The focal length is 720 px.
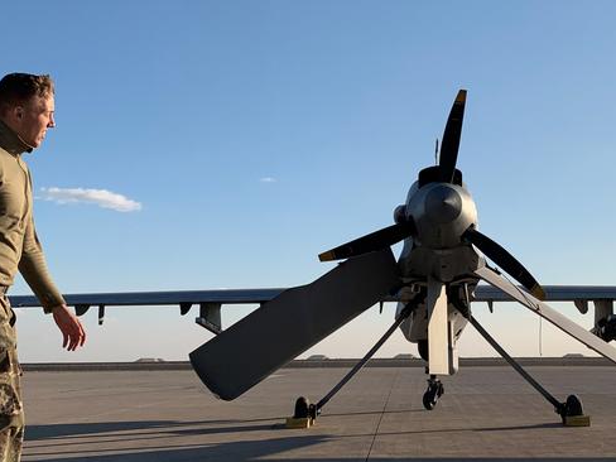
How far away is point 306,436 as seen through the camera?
9422mm

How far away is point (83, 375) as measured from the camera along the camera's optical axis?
113 feet

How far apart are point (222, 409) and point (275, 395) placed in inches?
148

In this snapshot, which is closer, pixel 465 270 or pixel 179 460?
pixel 179 460

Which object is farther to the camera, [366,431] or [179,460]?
[366,431]

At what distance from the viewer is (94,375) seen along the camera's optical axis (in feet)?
112

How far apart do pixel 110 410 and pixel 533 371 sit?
23575 mm

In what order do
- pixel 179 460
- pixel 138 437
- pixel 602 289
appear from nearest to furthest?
pixel 179 460, pixel 138 437, pixel 602 289

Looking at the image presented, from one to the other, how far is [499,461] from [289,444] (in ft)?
8.51

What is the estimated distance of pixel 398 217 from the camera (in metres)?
10.7

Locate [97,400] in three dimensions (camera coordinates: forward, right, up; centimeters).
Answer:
(1662, -486, -393)

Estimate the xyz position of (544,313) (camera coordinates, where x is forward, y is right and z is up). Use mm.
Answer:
(10303, 3390, -1185)

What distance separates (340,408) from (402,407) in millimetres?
1232

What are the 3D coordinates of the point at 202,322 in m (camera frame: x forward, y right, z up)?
(20.37, -2.99, -2.59)

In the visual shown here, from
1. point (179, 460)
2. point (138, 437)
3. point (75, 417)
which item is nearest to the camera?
point (179, 460)

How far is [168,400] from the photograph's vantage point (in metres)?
16.7

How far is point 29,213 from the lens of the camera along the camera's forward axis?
3.61 meters

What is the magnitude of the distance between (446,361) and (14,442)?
6.64 m

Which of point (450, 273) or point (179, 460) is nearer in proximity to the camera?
point (179, 460)

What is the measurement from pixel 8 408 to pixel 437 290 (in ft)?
24.9

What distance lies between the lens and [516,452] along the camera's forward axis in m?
7.59

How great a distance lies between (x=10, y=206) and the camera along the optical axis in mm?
3367

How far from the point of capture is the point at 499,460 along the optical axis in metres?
7.09
